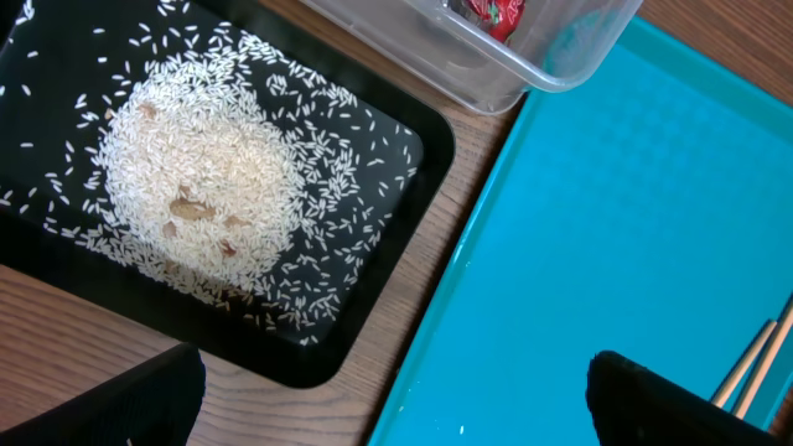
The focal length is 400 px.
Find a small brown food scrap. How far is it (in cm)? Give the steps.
Location: (188, 209)
Edge pixels: (170, 205), (213, 216)
Apparent span = √((213 − 170)² + (216 − 205)²) = 44 px
Actual span ≈ 2.7 cm
Depth = focal length × actual span / apparent span = 400 × 2.7 / 44 = 24.5 cm
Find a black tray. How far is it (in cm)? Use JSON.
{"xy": [37, 253], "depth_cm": 23.6}
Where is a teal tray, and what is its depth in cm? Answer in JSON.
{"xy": [623, 254], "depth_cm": 30.1}
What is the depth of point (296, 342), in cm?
27.4
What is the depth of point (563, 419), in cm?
31.2
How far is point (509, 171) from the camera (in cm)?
27.9
